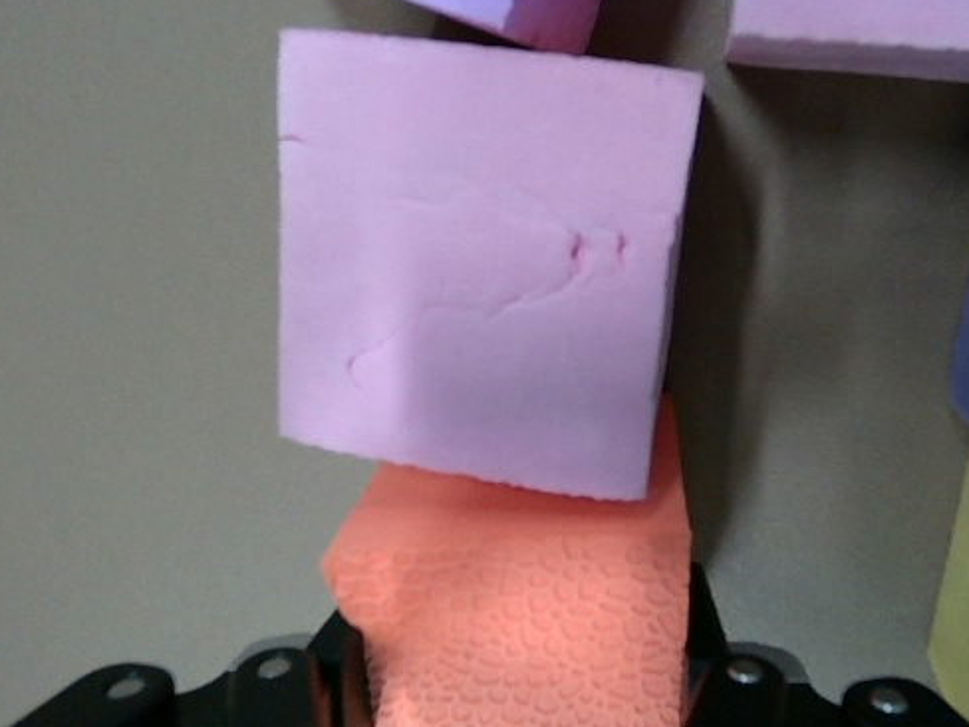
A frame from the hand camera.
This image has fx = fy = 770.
Hey, how wide's the pink block near column 483, row 199 (millimetres)?
58 mm.
how far away is the pink block near column 483, row 199 from the camera in this shot
Use millimetres.
108 mm.
